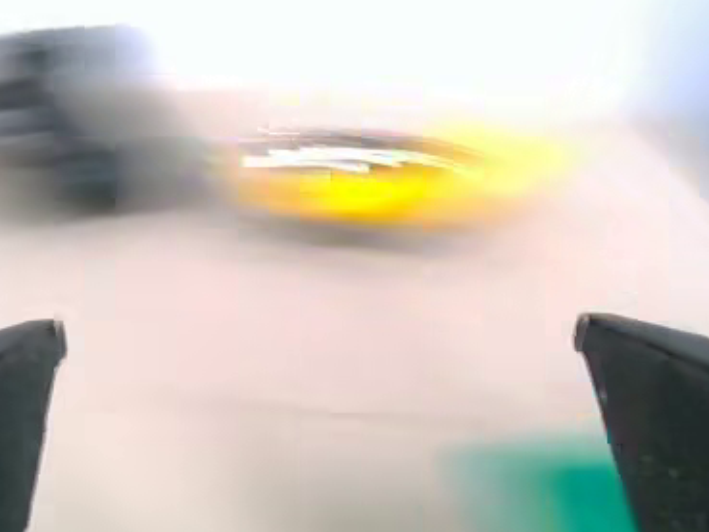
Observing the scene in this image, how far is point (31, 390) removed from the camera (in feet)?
0.287

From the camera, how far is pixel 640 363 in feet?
0.294

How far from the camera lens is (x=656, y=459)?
86 millimetres

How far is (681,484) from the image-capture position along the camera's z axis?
0.080 meters

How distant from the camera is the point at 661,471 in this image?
84 mm

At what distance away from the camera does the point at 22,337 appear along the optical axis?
0.282 feet
